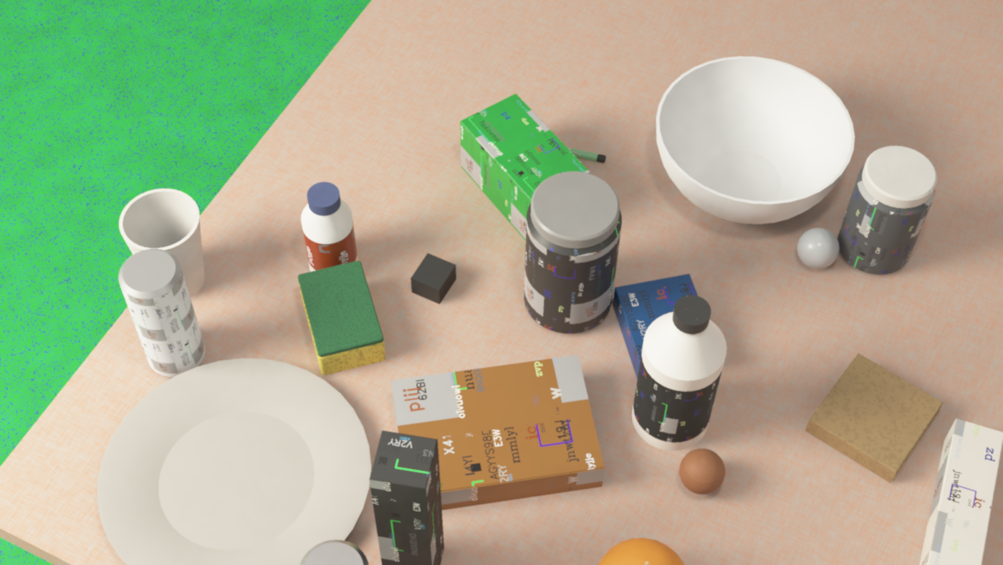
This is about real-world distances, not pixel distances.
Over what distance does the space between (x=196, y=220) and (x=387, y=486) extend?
38.0 cm

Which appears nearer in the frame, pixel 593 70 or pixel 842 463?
pixel 842 463

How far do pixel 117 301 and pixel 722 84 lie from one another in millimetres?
1178

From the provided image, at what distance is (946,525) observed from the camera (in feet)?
3.80

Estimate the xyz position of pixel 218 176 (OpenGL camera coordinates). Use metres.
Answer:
(-0.482, 0.182, -2.376)

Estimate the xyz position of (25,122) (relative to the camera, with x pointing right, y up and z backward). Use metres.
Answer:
(-0.836, 0.281, -2.445)

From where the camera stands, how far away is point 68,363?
215.4cm

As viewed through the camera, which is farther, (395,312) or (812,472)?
(395,312)

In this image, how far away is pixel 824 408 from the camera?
1.25 meters

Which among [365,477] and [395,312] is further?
[395,312]

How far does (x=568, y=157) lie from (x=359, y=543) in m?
0.42

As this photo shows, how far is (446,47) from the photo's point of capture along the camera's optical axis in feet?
5.04

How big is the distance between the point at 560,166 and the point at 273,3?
1433mm

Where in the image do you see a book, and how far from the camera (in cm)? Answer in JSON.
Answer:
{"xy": [505, 429], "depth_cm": 121.5}

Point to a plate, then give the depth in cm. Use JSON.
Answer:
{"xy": [233, 468], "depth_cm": 122.5}

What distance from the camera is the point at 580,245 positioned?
3.946 ft

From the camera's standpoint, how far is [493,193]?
1.39 m

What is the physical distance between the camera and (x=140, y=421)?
124.1 cm

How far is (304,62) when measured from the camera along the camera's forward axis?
8.319 ft
